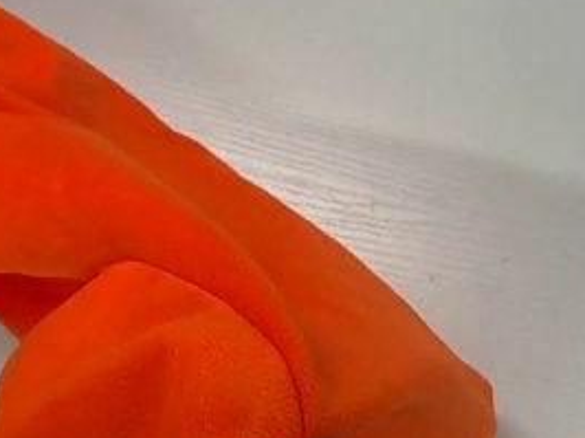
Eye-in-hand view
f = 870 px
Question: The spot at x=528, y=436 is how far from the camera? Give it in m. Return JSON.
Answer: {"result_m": 0.392}

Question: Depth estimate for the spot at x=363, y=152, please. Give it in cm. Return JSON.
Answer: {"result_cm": 45.2}

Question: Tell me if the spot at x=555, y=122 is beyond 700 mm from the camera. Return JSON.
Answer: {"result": false}

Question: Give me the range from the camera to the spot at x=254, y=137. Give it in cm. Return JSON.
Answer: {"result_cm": 46.7}

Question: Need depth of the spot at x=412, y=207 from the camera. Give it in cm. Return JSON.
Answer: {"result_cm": 43.8}

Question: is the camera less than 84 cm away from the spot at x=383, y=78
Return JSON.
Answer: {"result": true}

